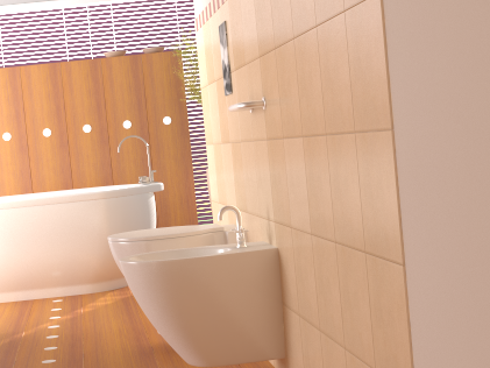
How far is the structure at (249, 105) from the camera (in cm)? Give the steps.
Edges: (228, 109), (266, 103)
Physical span ≈ 12.9 cm
Apparent span = √((266 - 228)² + (109 - 103)²) = 38 px
Focal length ≈ 1030 px
Depth = focal length × physical span / apparent span = 1030 × 12.9 / 38 = 349.7 cm
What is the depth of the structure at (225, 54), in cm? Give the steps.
Edges: (222, 22), (228, 94)
Physical span ≈ 28.5 cm
Apparent span = √((228 - 222)² + (94 - 22)²) = 72 px
Depth = focal length × physical span / apparent span = 1030 × 28.5 / 72 = 407.7 cm
